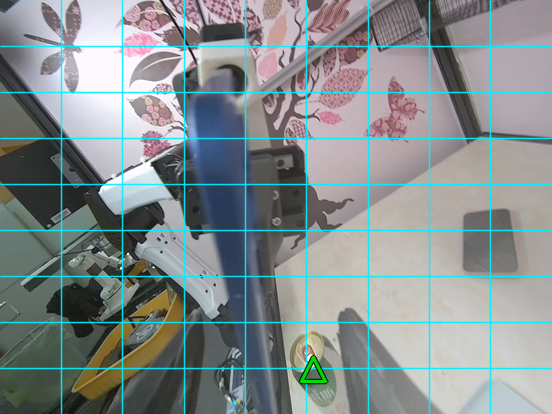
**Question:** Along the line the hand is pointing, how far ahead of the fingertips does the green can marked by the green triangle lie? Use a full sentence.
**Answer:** Moving straight along its axis, the tool tip reaches the level of the green can marked by the green triangle after 124 mm.

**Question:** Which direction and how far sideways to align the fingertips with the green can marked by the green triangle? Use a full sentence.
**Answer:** Relative to the jaws, the side-to-side position of the green can marked by the green triangle is 52 mm right.

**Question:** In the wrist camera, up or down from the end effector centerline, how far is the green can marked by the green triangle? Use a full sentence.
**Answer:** The tool-frame vertical offset from the gripper line to the green can marked by the green triangle comes out to 253 mm down.

